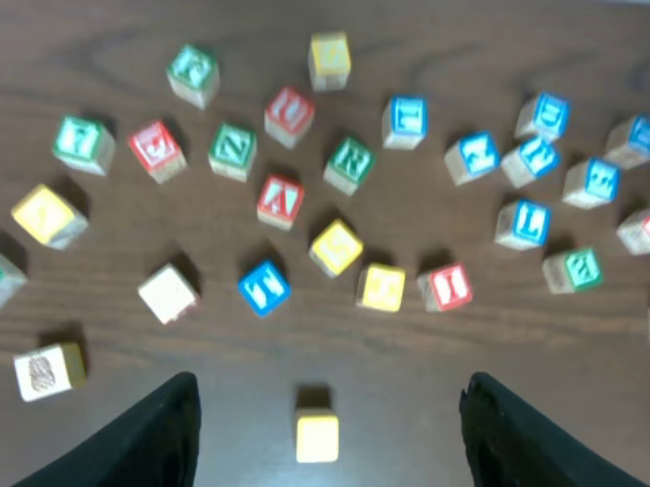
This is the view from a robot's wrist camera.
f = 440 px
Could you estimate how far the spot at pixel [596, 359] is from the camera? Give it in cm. 39.1 cm
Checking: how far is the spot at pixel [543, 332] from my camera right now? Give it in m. 0.388 m
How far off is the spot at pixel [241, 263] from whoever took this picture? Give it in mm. 359 mm
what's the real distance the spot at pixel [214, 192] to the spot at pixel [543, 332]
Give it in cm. 31.1 cm
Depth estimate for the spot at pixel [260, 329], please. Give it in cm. 35.3 cm
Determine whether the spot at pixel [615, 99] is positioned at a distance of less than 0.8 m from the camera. yes
